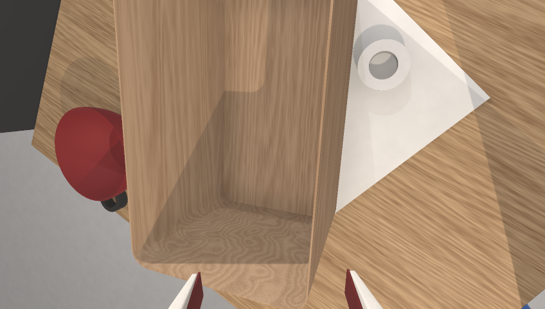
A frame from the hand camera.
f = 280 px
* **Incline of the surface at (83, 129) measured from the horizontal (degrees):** 68°
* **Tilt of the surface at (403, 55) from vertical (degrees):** 90°
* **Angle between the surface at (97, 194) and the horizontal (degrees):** 83°
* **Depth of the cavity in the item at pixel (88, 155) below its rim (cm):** 7.4cm
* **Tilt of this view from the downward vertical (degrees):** 23°
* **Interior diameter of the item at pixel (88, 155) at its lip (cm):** 14.4cm
